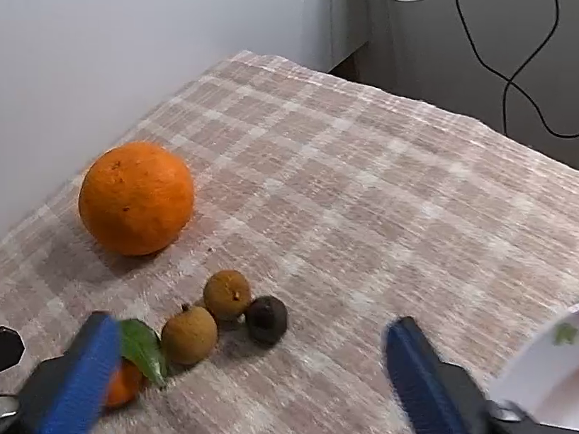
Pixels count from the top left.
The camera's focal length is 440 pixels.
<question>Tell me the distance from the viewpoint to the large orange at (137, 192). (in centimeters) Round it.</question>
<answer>24 centimeters or so.</answer>
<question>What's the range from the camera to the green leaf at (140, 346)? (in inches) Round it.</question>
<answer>The depth is 8 inches.</answer>
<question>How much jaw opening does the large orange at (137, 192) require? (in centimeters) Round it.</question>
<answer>Best guess: 7 centimeters.</answer>
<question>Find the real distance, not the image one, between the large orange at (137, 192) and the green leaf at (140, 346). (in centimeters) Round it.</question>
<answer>The distance is about 9 centimeters.</answer>
